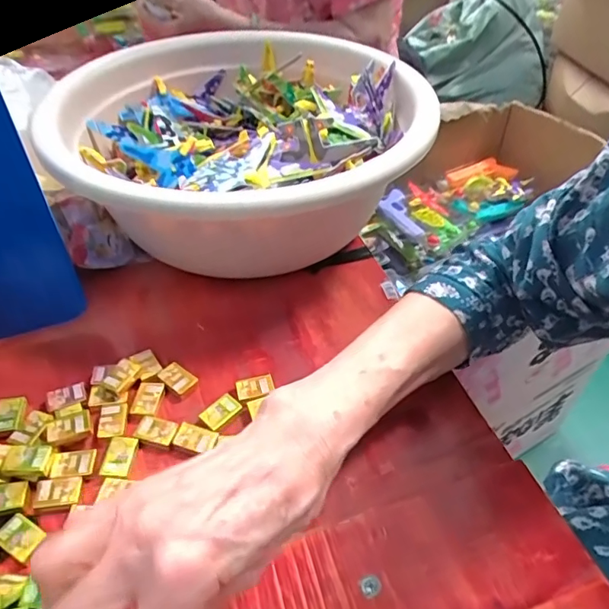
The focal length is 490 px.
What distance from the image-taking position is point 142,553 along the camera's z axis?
0.183 meters

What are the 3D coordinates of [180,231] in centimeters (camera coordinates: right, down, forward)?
(-8.2, -4.9, 32.7)

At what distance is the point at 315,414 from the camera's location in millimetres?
238

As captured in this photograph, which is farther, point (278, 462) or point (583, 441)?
point (583, 441)

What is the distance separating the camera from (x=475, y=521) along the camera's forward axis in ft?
0.927

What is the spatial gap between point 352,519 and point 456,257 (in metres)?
0.178

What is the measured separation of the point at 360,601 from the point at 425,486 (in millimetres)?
77

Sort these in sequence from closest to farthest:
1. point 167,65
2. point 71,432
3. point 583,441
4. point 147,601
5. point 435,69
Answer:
point 147,601 → point 71,432 → point 167,65 → point 583,441 → point 435,69

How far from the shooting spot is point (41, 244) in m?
0.334

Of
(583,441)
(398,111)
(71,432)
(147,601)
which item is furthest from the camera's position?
(583,441)

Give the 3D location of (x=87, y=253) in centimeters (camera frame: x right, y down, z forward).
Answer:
(-18.3, -4.3, 41.6)

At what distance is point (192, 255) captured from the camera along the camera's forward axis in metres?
0.359

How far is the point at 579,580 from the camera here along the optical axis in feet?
0.850

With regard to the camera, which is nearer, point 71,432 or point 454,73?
point 71,432

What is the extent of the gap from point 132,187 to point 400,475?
0.246 m

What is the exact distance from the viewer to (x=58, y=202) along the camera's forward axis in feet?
1.368

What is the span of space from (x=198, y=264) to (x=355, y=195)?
131 mm

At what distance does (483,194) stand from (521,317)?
0.582 m

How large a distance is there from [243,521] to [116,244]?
30.0 centimetres

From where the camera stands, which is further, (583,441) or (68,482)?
(583,441)

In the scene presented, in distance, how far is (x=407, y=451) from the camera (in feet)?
1.020

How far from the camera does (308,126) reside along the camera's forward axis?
356 mm

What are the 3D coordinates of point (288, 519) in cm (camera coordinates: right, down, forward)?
(-0.7, 9.1, 20.8)
